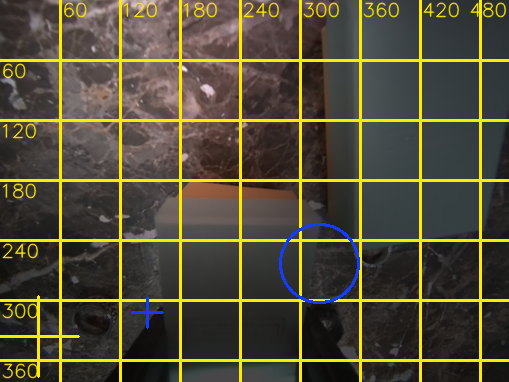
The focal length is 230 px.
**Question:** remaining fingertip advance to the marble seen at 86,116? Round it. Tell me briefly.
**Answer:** Looks like 4cm.

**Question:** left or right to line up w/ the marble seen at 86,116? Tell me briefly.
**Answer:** Left, no doubt.

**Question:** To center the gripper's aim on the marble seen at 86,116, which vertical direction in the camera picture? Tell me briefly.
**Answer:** Should be up.

